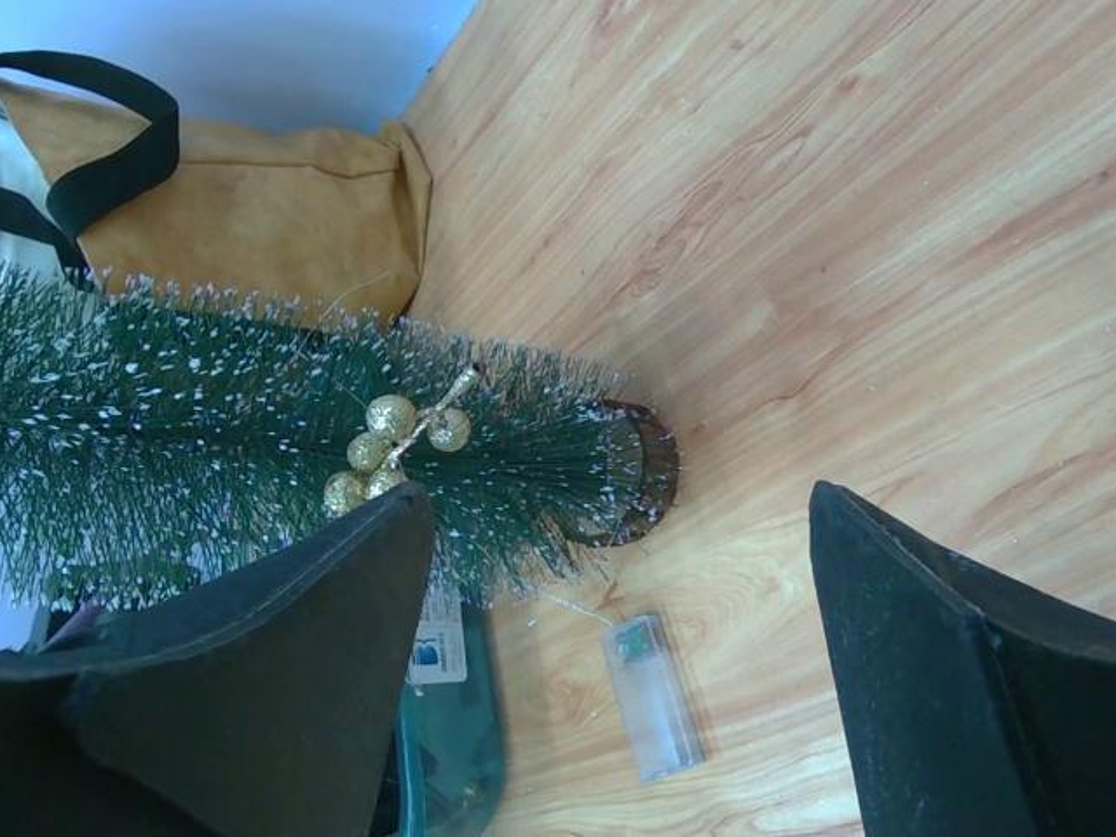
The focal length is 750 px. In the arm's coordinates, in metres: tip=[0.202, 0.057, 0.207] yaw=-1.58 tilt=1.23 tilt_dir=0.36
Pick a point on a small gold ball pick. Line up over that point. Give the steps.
Small gold ball pick: pixel (449, 431)
Where the gripper would land: (979, 530)
Gap right in the picture ≈ -0.090 m
Gap up in the picture ≈ 0.029 m
Picture right, in the arm's axes = (cos(yaw), sin(yaw)) = (cos(-1.58), sin(-1.58)) = (-0.009, -1.000)
Picture up, in the arm's axes = (-sin(yaw), cos(yaw)) = (1.000, -0.009)
Move = gap right × picture right + gap up × picture up = -0.090 × (-0.009, -1.000) + 0.029 × (1.000, -0.009) = (0.030, 0.090) m
Goal = tip + move = (0.202, 0.057) + (0.030, 0.090) = (0.232, 0.147) m
Distance to move = √(0.030² + 0.090²) = 0.095 m
Lined up already (within 0.02 m)? 0.095 ≥ 0.02, so no
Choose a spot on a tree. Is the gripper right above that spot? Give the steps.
Tree: pixel (124, 428)
Where the gripper would land: (979, 530)
Gap right in the picture ≈ -0.130 m
Gap up in the picture ≈ 0.026 m
Picture right, in the arm's axes = (cos(yaw), sin(yaw)) = (cos(-1.58), sin(-1.58)) = (-0.009, -1.000)
Picture up, in the arm's axes = (-sin(yaw), cos(yaw)) = (1.000, -0.009)
Move = gap right × picture right + gap up × picture up = -0.130 × (-0.009, -1.000) + 0.026 × (1.000, -0.009) = (0.027, 0.130) m
Goal = tip + move = (0.202, 0.057) + (0.027, 0.130) = (0.229, 0.187) m
Distance to move = √(0.027² + 0.130²) = 0.133 m
Lined up (within 0.02 m)? 0.133 ≥ 0.02, so no
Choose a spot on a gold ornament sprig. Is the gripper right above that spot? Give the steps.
Gold ornament sprig: pixel (396, 422)
Where the gripper would land: (979, 530)
Gap right in the picture ≈ -0.085 m
Gap up in the picture ≈ 0.028 m
Picture right, in the arm's axes = (cos(yaw), sin(yaw)) = (cos(-1.58), sin(-1.58)) = (-0.009, -1.000)
Picture up, in the arm's axes = (-sin(yaw), cos(yaw)) = (1.000, -0.009)
Move = gap right × picture right + gap up × picture up = -0.085 × (-0.009, -1.000) + 0.028 × (1.000, -0.009) = (0.029, 0.085) m
Goal = tip + move = (0.202, 0.057) + (0.029, 0.085) = (0.231, 0.142) m
Distance to move = √(0.029² + 0.085²) = 0.090 m
Lined up (within 0.02 m)? 0.090 ≥ 0.02, so no
